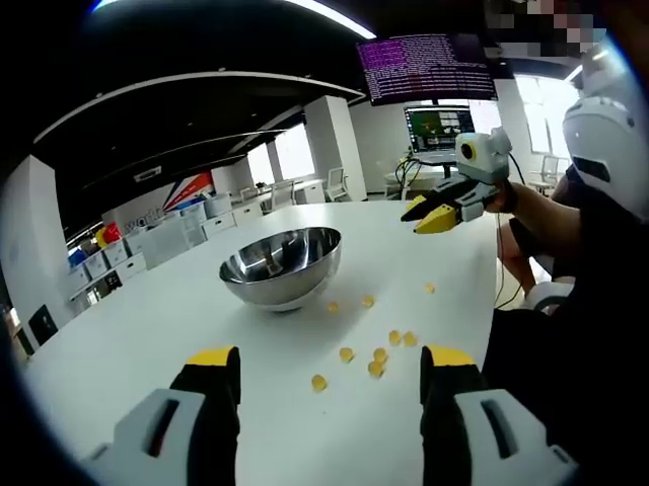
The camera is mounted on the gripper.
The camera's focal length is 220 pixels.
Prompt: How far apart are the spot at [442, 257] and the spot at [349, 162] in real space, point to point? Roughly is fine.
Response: 4312 millimetres

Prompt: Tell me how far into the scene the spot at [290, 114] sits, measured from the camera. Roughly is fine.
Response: 4364 millimetres

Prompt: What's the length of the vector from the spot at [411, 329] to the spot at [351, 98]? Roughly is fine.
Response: 5328 millimetres

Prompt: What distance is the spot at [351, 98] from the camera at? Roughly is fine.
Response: 4148 millimetres

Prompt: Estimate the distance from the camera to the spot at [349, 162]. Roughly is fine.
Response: 4276 millimetres

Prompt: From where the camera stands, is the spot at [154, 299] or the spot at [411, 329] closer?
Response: The spot at [411, 329]

